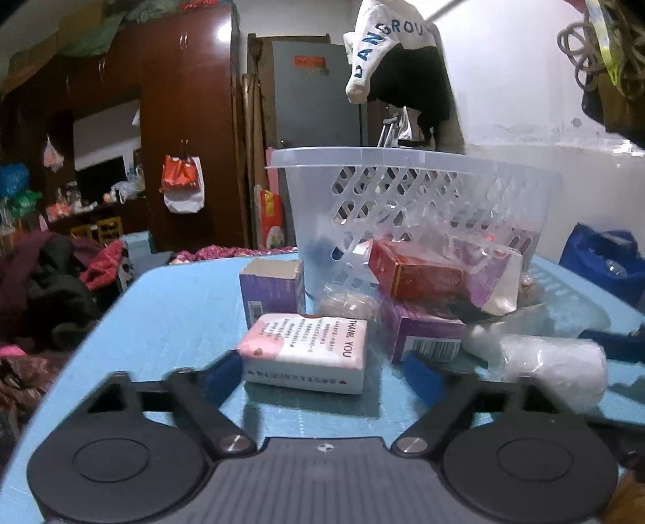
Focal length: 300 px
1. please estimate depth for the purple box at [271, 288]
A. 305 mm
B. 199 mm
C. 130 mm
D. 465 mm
B
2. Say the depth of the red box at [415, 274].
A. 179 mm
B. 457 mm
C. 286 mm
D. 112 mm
A
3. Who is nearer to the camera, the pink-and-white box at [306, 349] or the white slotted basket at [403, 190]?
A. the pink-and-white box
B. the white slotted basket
A
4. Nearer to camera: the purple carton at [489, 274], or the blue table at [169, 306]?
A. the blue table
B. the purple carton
B
